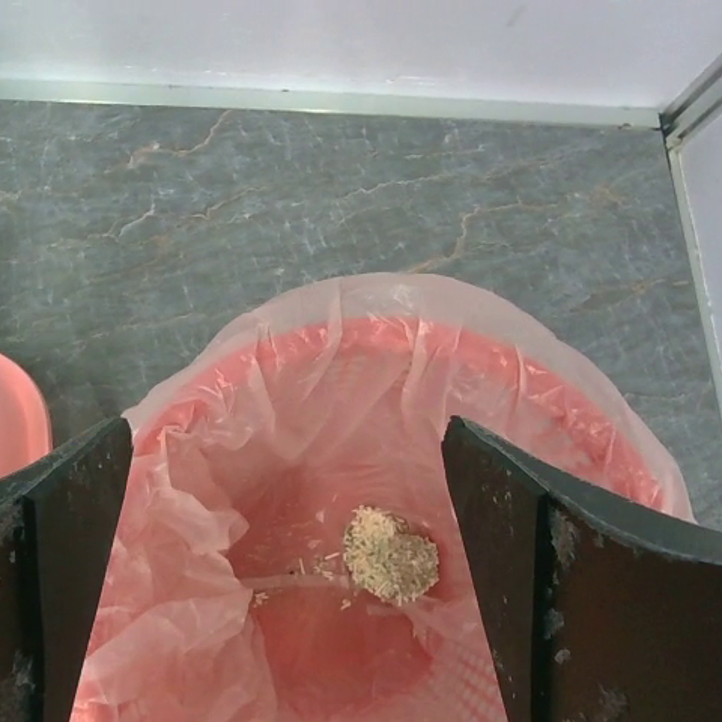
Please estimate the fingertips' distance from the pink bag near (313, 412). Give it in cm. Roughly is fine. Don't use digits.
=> fourteen centimetres
